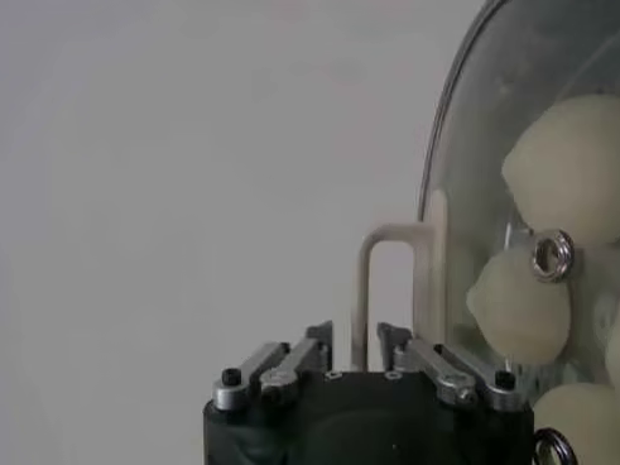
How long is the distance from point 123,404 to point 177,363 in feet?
0.272

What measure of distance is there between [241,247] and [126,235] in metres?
0.147

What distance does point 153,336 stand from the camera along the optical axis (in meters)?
0.528

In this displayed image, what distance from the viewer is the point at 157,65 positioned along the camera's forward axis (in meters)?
0.561

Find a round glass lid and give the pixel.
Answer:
[471, 191]

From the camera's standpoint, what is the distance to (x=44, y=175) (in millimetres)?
548

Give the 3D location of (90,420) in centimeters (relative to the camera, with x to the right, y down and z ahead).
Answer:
(-26.9, 23.0, 52.1)

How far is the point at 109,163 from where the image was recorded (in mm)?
549

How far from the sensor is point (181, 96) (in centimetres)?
55.7

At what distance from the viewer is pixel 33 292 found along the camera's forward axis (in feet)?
1.762

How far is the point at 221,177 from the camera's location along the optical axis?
1.790 feet

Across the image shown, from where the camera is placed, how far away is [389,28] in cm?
56.8

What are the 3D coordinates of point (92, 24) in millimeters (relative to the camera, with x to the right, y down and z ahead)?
(-287, -274, 564)

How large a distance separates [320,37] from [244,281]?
34.3 cm

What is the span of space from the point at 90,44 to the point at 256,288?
1.280 ft
